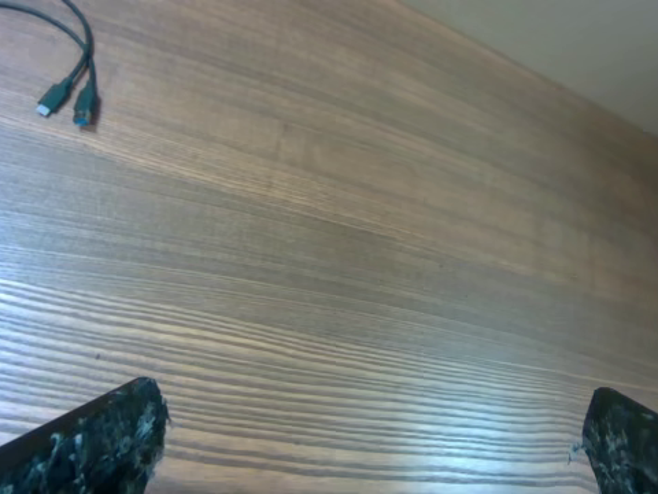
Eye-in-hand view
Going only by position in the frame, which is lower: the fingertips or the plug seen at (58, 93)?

The fingertips

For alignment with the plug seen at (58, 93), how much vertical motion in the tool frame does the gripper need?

2.5 centimetres up

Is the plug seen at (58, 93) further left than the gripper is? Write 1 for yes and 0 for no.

1

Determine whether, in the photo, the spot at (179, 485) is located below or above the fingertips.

Below

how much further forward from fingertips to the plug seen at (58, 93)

Around 32.7 centimetres

